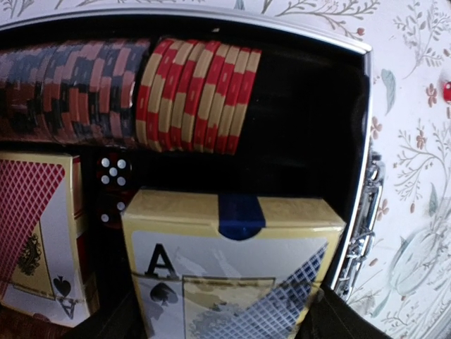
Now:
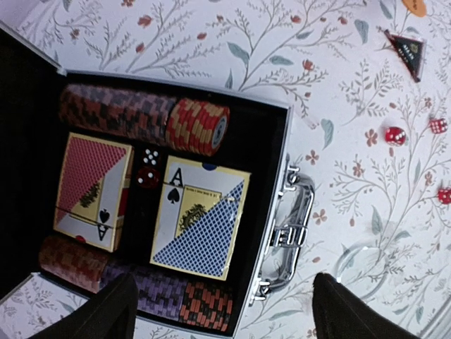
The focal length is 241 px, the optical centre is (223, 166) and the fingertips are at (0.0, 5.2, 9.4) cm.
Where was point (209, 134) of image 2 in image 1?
[241, 115]
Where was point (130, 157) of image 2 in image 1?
[75, 177]
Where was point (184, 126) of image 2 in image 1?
[178, 103]
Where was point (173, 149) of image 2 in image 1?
[158, 152]
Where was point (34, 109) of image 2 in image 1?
out of view
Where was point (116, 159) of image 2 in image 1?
[51, 187]
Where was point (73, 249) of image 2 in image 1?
[39, 332]
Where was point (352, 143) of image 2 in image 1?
[415, 103]
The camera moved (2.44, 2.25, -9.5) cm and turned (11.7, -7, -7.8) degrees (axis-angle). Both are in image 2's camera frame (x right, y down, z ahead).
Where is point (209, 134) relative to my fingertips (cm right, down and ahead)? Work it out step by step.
Same point in image 1: (241, 115)
Lens distortion: small
Corrected for the turn = (241, 115) rotated by (-11.7, 7, 7.8) degrees = (274, 169)
Shift in x = 274 - 209 = 65 px
Pixels from centre = 274 - 223 = 51 px
Depth = (focal length · move right - pixels from centre · move ahead) / shift = (241 · 2.44 - 51 · (-9.5)) / 65 = (588.04 - (-484.5)) / 65 = 1072.54 / 65 = 16.5 cm
Right of the camera = (x - centre x) · depth / focal length = (209 - 223) · 16.5 / 241 = -1.0 cm
Down from the camera = (y - centre y) · depth / focal length = (134 - 166) · 16.5 / 241 = -2.2 cm
From the fingertips = (right, down, depth) - fingertips = (-1.0, -2.2, 16.5) - (0.0, 5.2, 9.4) = (-1.0, -7.4, 7.1) cm
Between the fingers? no
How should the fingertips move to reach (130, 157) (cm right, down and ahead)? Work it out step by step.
Same point in image 1: (75, 177)
Lens distortion: significant, but it mostly cancels in the depth
Corrected for the turn = (75, 177) rotated by (-11.7, 7, 7.8) degrees = (107, 207)
Shift in y = 207 - 157 = 50 px
Pixels from centre = 207 - 166 = 41 px
Depth = (focal length · move down - pixels from centre · move ahead) / shift = (241 · 2.25 - 41 · (-9.5)) / 50 = (542.25 - (-389.5)) / 50 = 931.75 / 50 = 18.6 cm
Right of the camera ≈ -7.6 cm
Down from the camera ≈ -0.8 cm
From the fingertips = (right, down, depth) - fingertips = (-7.6, -0.8, 18.6) - (0.0, 5.2, 9.4) = (-7.6, -6.0, 9.2) cm
Between the fingers? no
